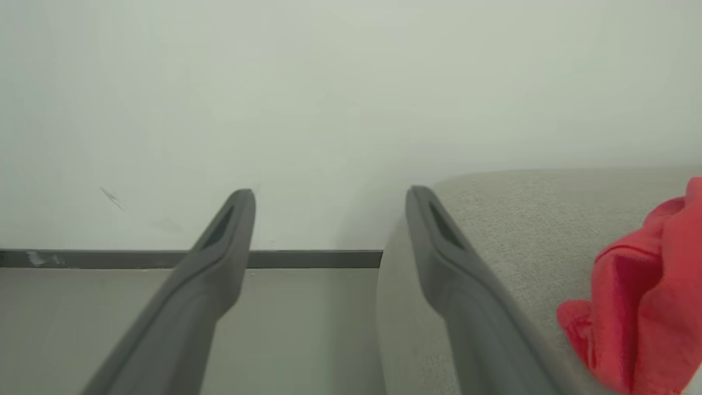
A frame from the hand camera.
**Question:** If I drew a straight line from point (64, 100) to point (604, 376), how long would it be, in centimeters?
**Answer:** approx 75.7 centimeters

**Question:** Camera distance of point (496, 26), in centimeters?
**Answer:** It's 57.5 centimeters away.

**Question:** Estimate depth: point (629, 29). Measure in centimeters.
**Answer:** About 58.6 centimeters.

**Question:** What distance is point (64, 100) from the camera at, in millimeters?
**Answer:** I'd estimate 585 millimeters.

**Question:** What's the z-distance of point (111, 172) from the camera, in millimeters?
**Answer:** 662 millimeters, roughly.

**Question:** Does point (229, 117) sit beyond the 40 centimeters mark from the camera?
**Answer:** yes

